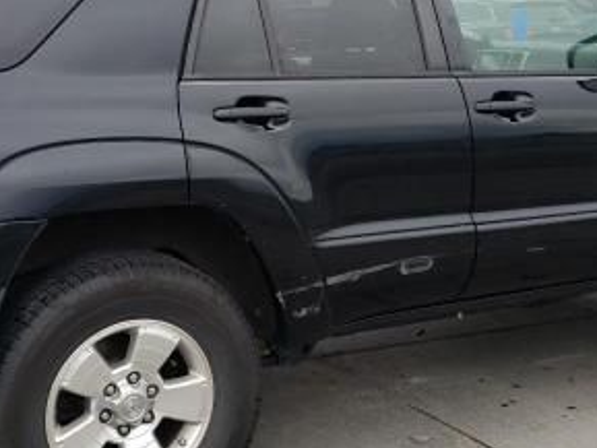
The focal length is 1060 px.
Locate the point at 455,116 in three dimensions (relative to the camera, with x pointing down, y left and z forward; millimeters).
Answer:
(-360, -525, 3536)

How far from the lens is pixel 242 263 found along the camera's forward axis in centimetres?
335

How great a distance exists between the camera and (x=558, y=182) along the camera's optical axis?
379cm

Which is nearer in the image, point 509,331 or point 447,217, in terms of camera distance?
point 447,217

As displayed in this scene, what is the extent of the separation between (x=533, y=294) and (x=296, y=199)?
1.14 meters

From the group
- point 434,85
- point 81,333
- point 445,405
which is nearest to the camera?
point 81,333

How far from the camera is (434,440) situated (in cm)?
390

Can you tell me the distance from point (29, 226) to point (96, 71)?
1.61 ft

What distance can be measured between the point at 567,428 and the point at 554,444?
18 centimetres

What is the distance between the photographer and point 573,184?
12.6 ft

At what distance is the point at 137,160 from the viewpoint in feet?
9.67

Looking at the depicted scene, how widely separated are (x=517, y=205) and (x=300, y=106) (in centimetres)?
94

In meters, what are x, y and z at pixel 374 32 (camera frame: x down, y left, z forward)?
(-0.64, -0.25, 3.51)

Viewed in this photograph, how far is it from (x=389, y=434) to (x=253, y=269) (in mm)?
1014

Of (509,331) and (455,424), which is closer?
(455,424)

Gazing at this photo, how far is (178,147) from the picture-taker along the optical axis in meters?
3.02

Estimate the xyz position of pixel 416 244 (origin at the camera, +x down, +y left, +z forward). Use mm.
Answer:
(67, -385, 3474)

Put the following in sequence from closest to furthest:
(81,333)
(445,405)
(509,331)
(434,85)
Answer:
1. (81,333)
2. (434,85)
3. (445,405)
4. (509,331)

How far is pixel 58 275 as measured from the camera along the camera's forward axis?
2.96 metres

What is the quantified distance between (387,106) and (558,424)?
1.48 metres

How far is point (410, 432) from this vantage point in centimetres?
397

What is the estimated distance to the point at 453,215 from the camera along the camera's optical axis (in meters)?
3.56

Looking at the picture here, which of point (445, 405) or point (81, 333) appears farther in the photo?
point (445, 405)
